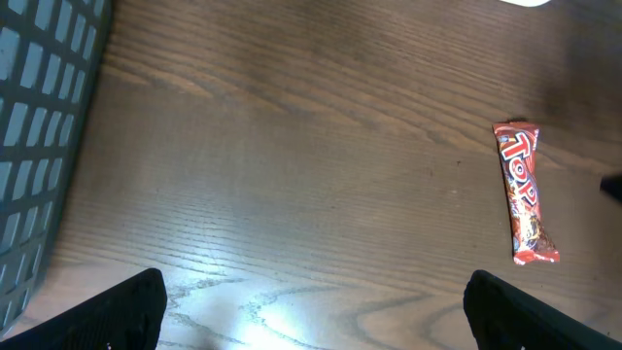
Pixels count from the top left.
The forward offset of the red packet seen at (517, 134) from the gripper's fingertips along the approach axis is 30 cm.
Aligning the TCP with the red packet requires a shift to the right.
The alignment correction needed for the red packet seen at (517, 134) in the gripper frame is 25 cm to the right and 5 cm down.
